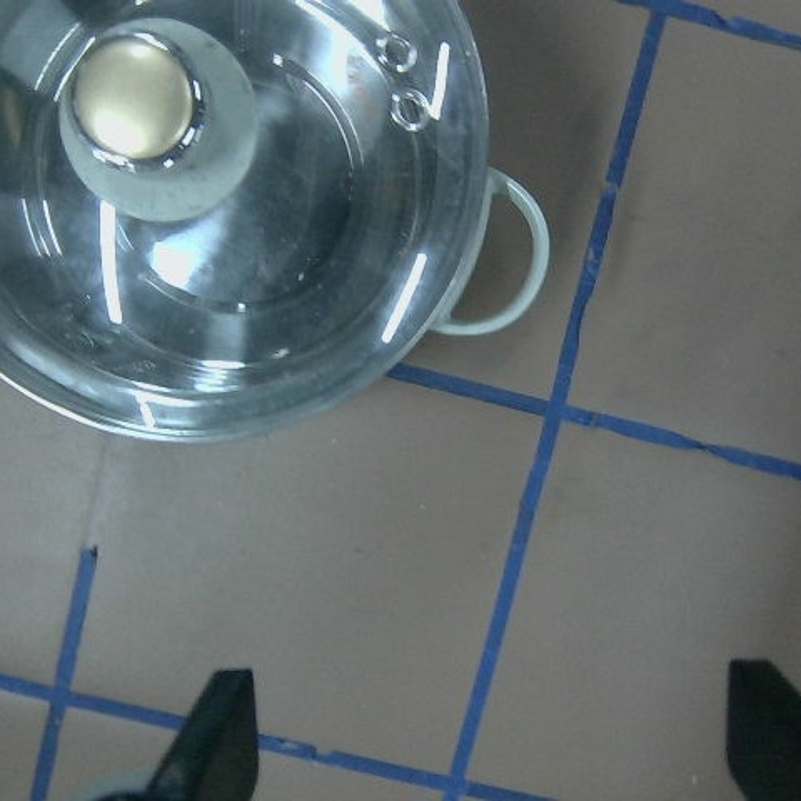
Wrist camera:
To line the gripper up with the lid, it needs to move 6.1 inches to the left.
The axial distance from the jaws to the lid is 9.5 inches.
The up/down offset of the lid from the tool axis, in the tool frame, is 3.7 inches up.
